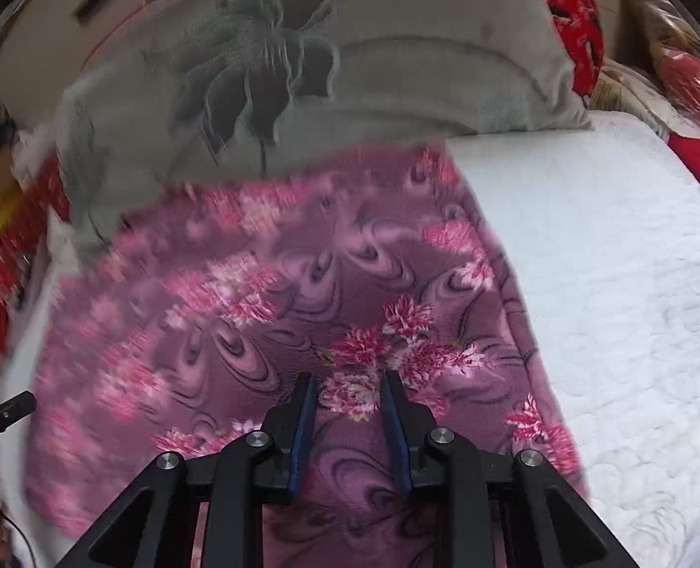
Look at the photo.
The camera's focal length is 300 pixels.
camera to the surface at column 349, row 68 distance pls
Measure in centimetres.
19.1cm
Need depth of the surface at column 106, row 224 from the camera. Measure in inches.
10.5in
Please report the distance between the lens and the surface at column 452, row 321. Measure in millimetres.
120mm
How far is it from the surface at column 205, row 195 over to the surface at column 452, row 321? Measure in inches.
7.7in
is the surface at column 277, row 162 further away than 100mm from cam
Yes
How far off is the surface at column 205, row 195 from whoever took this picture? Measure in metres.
0.208m
